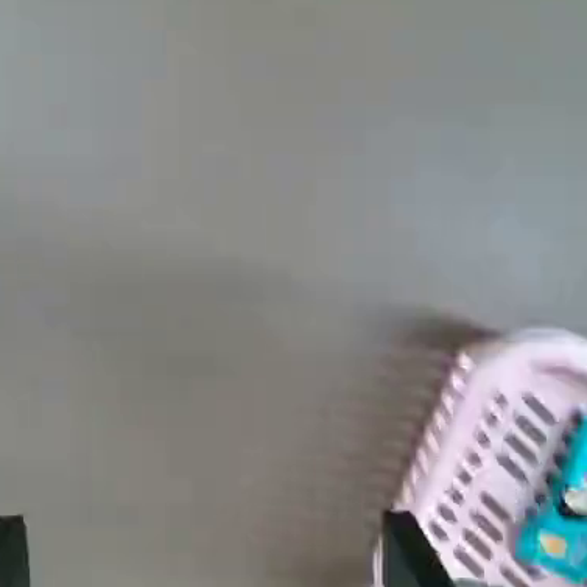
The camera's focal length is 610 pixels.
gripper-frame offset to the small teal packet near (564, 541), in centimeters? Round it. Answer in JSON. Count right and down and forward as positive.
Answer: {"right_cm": 26, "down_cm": 17, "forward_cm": 30}
